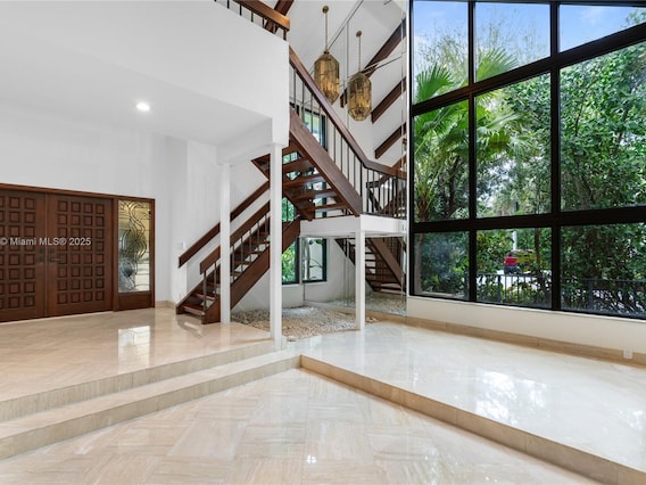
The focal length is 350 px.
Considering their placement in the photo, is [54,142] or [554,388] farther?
[54,142]

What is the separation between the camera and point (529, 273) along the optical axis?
5085 millimetres

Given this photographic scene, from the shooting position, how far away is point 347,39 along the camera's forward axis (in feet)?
24.5

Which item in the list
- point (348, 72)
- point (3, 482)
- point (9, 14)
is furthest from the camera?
point (348, 72)

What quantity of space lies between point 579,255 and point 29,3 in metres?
6.24

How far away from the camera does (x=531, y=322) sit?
4943 mm

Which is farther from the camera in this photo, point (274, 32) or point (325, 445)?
point (274, 32)

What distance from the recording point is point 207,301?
560 cm

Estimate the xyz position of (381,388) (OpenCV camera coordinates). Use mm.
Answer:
(559, 1408, 3418)

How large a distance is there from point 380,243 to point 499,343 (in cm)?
291

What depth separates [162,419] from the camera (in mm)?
2861

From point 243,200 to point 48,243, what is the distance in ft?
10.3

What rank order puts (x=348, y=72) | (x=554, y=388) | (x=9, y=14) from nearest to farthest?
1. (x=9, y=14)
2. (x=554, y=388)
3. (x=348, y=72)

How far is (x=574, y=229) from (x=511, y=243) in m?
0.78

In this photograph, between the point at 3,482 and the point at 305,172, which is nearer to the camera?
the point at 3,482

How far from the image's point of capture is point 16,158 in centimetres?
480

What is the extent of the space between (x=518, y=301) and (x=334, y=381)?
3079 millimetres

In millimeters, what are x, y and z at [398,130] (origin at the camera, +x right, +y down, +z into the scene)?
(2067, -3085, 9794)

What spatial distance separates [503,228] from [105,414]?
533cm

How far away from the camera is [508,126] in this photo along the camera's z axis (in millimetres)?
5373

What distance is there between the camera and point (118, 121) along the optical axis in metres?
4.18

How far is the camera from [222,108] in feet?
12.9

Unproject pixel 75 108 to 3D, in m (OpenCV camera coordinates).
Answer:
(-2.77, -1.49, 3.83)
